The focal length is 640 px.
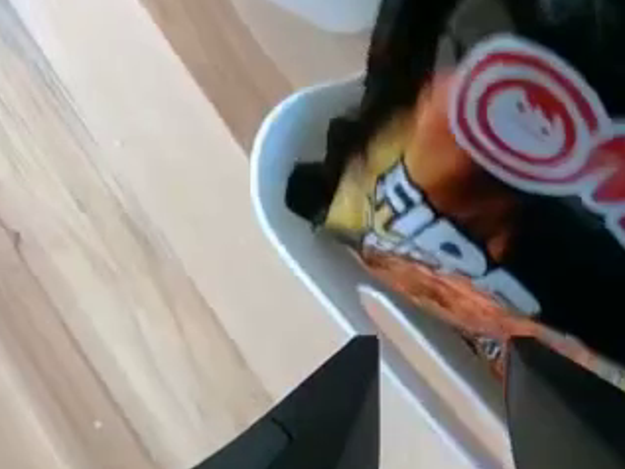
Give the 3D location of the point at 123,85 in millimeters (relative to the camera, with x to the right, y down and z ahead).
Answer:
(-69, -55, 247)

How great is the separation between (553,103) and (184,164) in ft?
0.531

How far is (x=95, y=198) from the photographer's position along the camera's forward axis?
0.821ft

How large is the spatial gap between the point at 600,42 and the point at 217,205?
0.523ft

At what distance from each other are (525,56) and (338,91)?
0.396 ft

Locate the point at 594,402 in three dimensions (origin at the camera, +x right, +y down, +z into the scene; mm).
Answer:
(35, 21, 74)

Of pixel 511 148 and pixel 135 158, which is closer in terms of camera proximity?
pixel 511 148

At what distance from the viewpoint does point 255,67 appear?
23.0cm

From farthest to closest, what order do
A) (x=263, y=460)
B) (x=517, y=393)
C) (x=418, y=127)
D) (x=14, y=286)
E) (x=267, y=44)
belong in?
(x=14, y=286) → (x=267, y=44) → (x=418, y=127) → (x=517, y=393) → (x=263, y=460)

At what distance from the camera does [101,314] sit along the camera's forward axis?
249 mm

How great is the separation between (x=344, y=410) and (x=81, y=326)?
0.199 meters

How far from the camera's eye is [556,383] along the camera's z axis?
3.18 inches

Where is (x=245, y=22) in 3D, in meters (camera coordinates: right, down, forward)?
(-0.023, -0.075, 0.232)

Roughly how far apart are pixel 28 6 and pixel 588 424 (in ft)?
0.858

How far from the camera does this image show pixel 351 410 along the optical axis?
0.075 m

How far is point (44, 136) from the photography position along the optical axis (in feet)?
0.845

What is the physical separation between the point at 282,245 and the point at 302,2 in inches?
3.27

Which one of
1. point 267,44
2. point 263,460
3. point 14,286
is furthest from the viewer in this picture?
point 14,286

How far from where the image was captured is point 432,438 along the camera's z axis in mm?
208

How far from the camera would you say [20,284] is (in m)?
0.261

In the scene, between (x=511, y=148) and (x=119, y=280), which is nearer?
(x=511, y=148)

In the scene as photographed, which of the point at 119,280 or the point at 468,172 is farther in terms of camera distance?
the point at 119,280

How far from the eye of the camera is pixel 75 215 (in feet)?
0.830
